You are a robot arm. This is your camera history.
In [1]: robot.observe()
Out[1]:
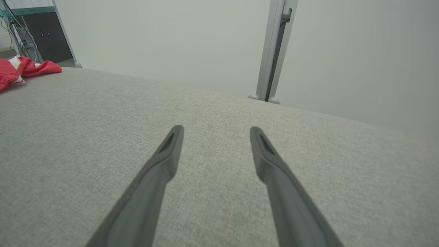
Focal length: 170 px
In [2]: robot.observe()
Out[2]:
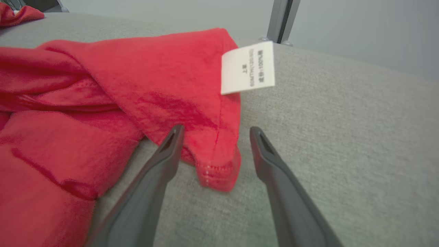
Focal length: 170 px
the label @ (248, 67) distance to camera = 9.4 cm
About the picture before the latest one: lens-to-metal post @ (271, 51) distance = 48.9 cm
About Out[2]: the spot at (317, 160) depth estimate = 11.2 cm
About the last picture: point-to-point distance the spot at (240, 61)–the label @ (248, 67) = 0.9 cm
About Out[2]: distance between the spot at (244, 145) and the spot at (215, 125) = 2.9 cm
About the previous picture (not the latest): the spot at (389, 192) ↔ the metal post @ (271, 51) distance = 44.2 cm
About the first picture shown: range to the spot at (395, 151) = 18.7 cm
